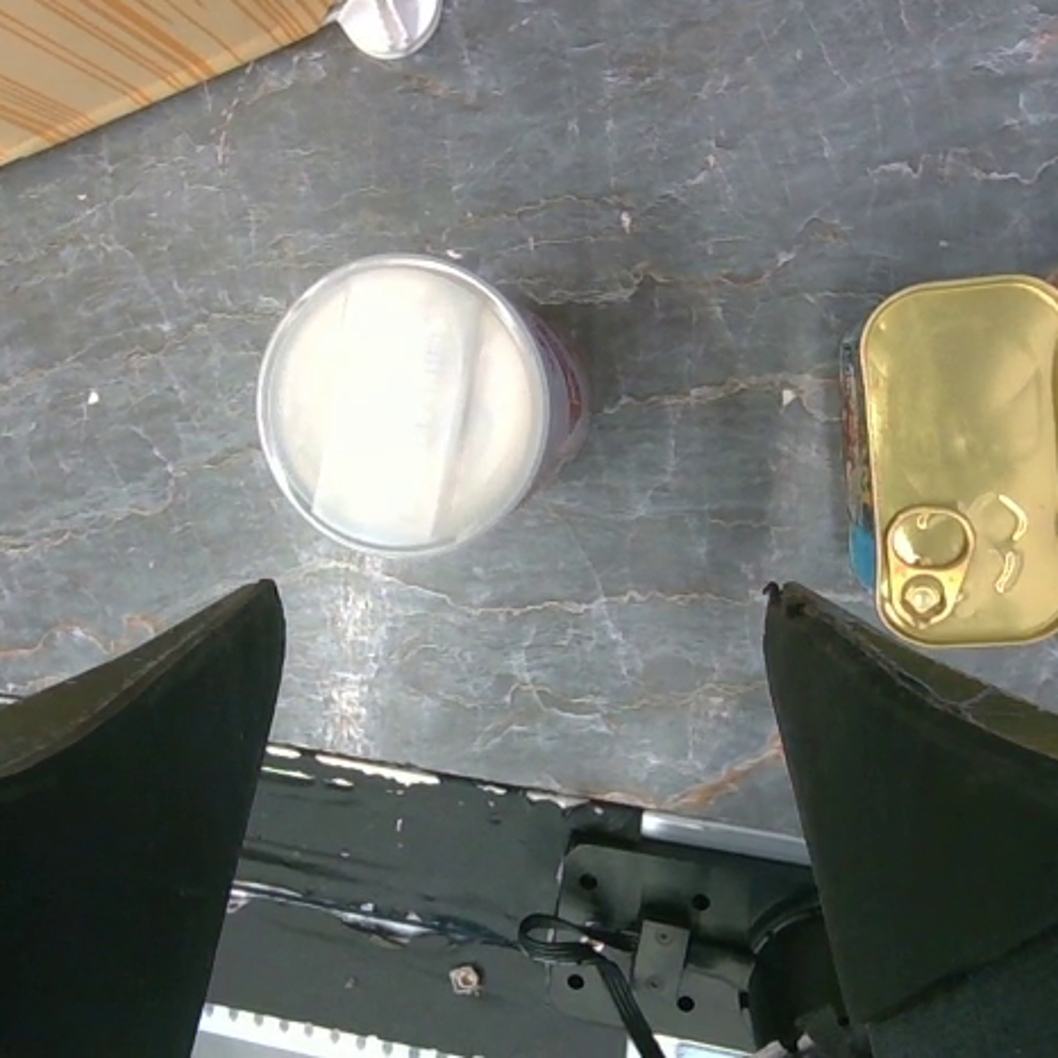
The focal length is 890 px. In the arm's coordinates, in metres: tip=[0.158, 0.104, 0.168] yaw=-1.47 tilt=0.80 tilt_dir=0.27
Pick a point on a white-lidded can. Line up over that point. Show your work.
White-lidded can: at (423, 400)
Spot straight below the gripper: (605, 517)
Offset right in the picture ≈ -0.028 m
Offset up in the picture ≈ 0.037 m
Picture right, in the arm's axes = (cos(yaw), sin(yaw)) = (cos(-1.47), sin(-1.47)) = (0.101, -0.995)
Picture up, in the arm's axes = (-sin(yaw), cos(yaw)) = (0.995, 0.101)
Move = offset right × picture right + offset up × picture up = -0.028 × (0.101, -0.995) + 0.037 × (0.995, 0.101) = (0.034, 0.032) m
Goal = tip + move = (0.158, 0.104) + (0.034, 0.032) = (0.192, 0.136) m
Distance to move = √(0.034² + 0.032²) = 0.047 m
Already lined up (within 0.02 m)? 0.047 ≥ 0.02, so no
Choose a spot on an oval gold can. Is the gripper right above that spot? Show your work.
Oval gold can: at (963, 359)
Spot straight below the gripper: (605, 517)
Offset right in the picture ≈ 0.101 m
Offset up in the picture ≈ 0.050 m
Picture right, in the arm's axes = (cos(yaw), sin(yaw)) = (cos(-1.47), sin(-1.47)) = (0.101, -0.995)
Picture up, in the arm's axes = (-sin(yaw), cos(yaw)) = (0.995, 0.101)
Move = offset right × picture right + offset up × picture up = 0.101 × (0.101, -0.995) + 0.050 × (0.995, 0.101) = (0.060, -0.095) m
Goal = tip + move = (0.158, 0.104) + (0.060, -0.095) = (0.218, 0.009) m
Distance to move = √(0.060² + (-0.095)²) = 0.112 m
Lined up (within 0.02 m)? 0.112 ≥ 0.02, so no
